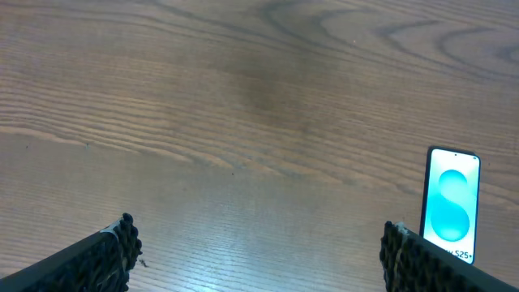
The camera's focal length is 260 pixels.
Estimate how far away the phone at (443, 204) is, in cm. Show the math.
Real span ≈ 7.7 cm
Opposite edges: (422, 203), (476, 206)
Apparent span = √((476 - 422)² + (206 - 203)²) = 54 px
Depth = focal length × real span / apparent span = 260 × 7.7 / 54 = 37.1 cm
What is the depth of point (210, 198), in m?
0.375
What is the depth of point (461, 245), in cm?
36.7
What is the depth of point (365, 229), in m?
0.375
